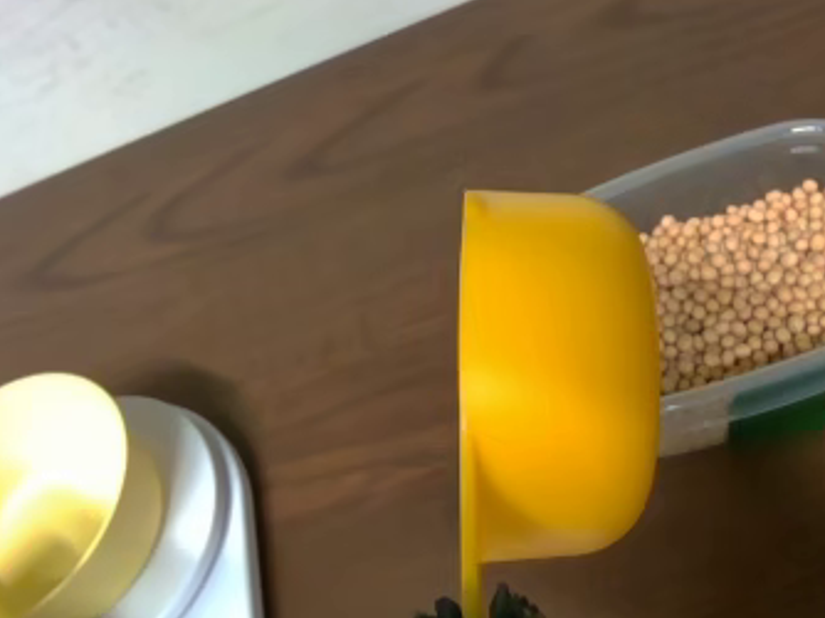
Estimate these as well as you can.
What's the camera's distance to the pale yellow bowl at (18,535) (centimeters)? Approximately 36.6 centimeters.
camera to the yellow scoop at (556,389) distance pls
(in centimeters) Approximately 9.5 centimeters.
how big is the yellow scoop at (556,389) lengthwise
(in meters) Approximately 0.049 meters.
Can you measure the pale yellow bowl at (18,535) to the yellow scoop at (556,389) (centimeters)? Approximately 35.1 centimeters.
